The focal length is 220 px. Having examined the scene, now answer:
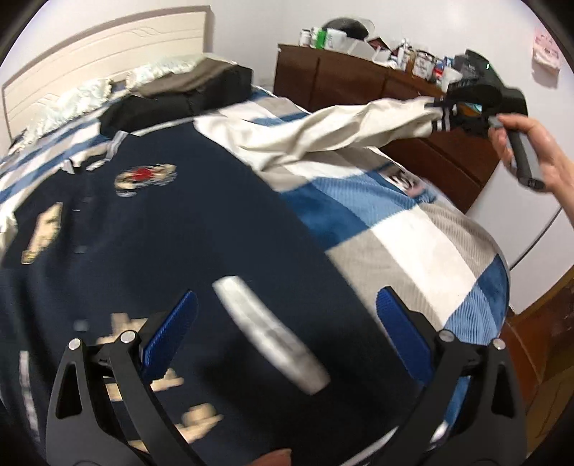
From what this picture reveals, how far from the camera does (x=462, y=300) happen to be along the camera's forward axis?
0.227 metres

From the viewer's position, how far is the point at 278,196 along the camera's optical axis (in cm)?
26.8

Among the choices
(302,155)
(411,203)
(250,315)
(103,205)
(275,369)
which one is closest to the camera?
(275,369)

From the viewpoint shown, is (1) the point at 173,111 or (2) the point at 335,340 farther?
(1) the point at 173,111

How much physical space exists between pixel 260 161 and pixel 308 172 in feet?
0.285

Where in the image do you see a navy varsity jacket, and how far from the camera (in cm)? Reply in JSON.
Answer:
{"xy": [151, 229], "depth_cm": 23.8}

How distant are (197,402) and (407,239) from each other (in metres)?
0.322

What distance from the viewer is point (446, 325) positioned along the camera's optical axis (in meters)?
0.203

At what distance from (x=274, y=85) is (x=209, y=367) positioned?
146.3 cm

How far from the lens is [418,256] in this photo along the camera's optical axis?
0.271 meters

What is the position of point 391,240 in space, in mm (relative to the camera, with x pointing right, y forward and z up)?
(146, 284, -12)

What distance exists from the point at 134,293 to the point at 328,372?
0.661ft

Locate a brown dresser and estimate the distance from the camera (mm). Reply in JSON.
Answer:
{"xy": [359, 82], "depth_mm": 724}

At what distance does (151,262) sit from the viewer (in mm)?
209

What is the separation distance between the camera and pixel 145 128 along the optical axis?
1.636 ft

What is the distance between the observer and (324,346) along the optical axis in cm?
17.4

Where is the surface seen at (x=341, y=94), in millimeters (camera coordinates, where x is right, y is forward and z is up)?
(246, 829, 614)

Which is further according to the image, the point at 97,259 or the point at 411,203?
the point at 411,203

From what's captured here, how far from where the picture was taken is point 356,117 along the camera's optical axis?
339 millimetres

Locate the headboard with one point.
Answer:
[108,47]
